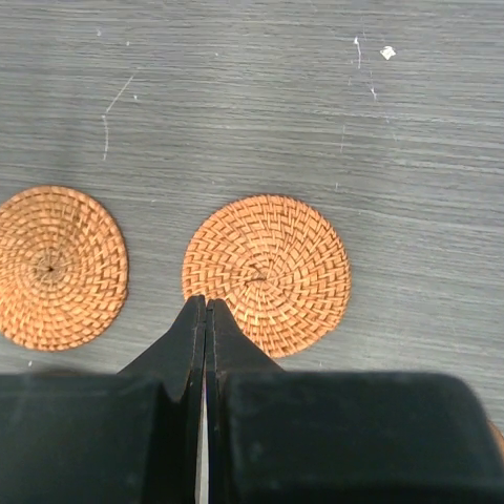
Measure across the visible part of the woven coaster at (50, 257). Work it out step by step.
Real size ≈ 10.5 cm
Opposite edges: (51, 186), (51, 350)
Size in pixels = 350 − 186 = 164 px
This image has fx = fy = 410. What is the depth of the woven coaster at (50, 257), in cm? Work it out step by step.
Depth = focal length × real size / size in pixels = 410 × 10.5 / 164 = 26.2 cm
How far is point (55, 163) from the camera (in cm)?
26.7
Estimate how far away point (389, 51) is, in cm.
23.7
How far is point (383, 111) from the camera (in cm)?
23.8
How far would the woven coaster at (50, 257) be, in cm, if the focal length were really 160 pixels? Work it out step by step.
Depth = focal length × real size / size in pixels = 160 × 10.5 / 164 = 10.2 cm
